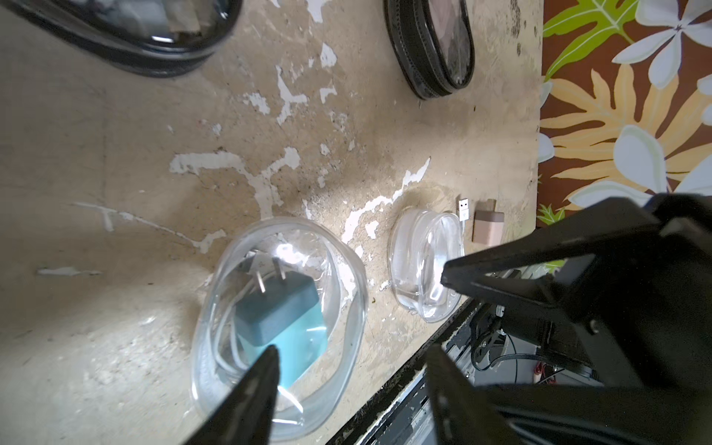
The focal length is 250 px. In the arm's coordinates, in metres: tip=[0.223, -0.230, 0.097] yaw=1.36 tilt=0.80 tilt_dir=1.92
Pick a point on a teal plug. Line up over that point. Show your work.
Teal plug: pixel (276, 308)
Spot straight below the gripper: (294, 317)
Error right in the picture ≈ -0.010 m
Error up in the picture ≈ 0.007 m
Picture right, in the arm's axes = (cos(yaw), sin(yaw)) = (cos(1.36), sin(1.36)) = (0.209, 0.978)
Picture up, in the arm's axes = (-sin(yaw), cos(yaw)) = (-0.978, 0.209)
Move = error right · picture right + error up · picture up = -0.010 · (0.209, 0.978) + 0.007 · (-0.978, 0.209) = (-0.009, -0.008) m
New position = tip + move = (0.223, -0.230) + (-0.009, -0.008) = (0.214, -0.238) m
Length of the move = √((-0.009)² + (-0.008)²) = 0.012 m
Lined up already (within 0.02 m)? 0.012 < 0.02, so yes
